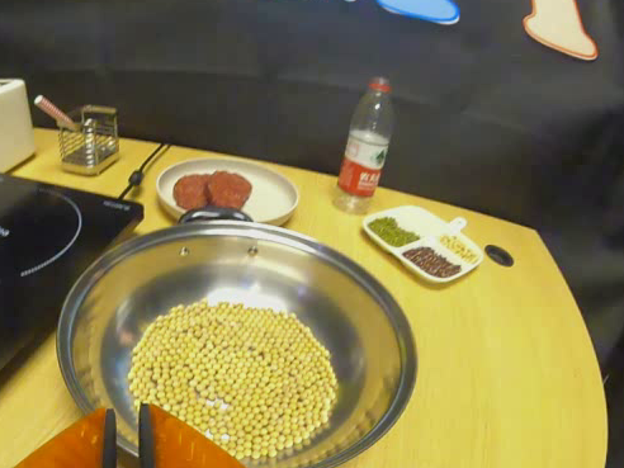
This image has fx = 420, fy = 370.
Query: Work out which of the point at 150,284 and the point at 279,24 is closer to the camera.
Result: The nearer one is the point at 150,284.
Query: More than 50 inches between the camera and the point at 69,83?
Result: no
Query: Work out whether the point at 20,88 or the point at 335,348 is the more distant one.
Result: That's the point at 20,88.
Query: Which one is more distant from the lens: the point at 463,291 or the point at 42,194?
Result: My answer is the point at 463,291.
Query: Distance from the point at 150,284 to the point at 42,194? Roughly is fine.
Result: About 9 inches.
